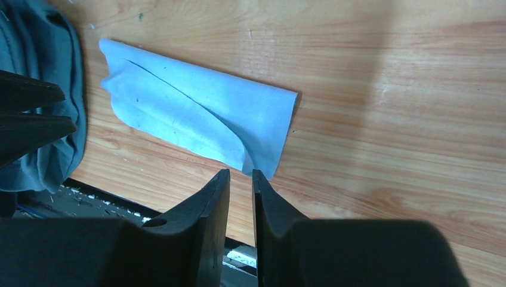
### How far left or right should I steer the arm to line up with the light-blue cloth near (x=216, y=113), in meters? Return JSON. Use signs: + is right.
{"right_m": -0.016}

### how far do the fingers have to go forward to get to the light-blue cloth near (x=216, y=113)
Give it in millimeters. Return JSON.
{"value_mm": 37}

